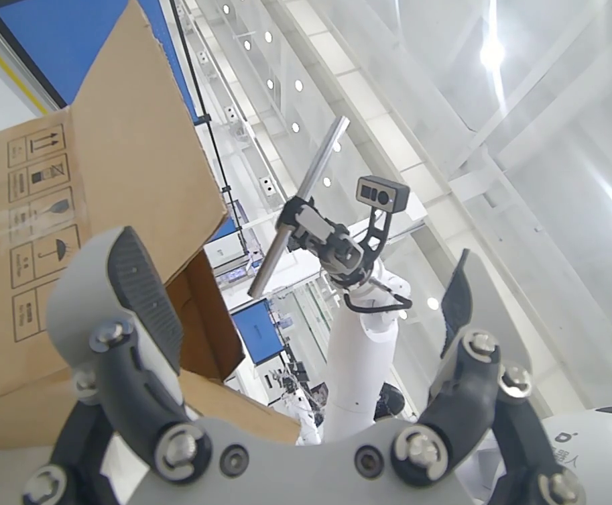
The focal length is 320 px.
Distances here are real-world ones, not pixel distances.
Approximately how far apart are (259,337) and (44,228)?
24.507 feet

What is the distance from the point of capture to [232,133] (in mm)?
7734

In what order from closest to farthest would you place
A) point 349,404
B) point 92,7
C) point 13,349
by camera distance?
point 13,349 < point 349,404 < point 92,7

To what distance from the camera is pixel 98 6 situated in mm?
1848

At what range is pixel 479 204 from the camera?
6.90m

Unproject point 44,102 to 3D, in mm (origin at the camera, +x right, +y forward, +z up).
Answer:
(-1960, 2226, 1118)

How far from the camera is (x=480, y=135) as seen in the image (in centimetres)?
615.8

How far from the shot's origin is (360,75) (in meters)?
7.28

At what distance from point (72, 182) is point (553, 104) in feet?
23.24

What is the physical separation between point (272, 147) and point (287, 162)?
1.865 ft

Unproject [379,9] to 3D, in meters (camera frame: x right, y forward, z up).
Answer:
(1.591, 6.523, 5.248)

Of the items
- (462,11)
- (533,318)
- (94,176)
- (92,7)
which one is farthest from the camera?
(533,318)

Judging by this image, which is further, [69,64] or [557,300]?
[557,300]

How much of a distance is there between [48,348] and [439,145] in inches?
303.11

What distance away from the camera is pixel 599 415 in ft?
1.21

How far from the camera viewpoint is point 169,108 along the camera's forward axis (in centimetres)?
18.6

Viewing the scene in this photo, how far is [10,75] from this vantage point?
1.82 meters

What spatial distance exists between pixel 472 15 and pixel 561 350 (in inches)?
265.31

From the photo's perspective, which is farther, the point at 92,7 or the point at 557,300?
the point at 557,300

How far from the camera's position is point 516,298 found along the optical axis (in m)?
6.86

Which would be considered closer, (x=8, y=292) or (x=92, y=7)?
(x=8, y=292)

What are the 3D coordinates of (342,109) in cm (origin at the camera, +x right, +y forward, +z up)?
(88.6, 759.3, 346.8)

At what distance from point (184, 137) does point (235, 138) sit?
823.3cm
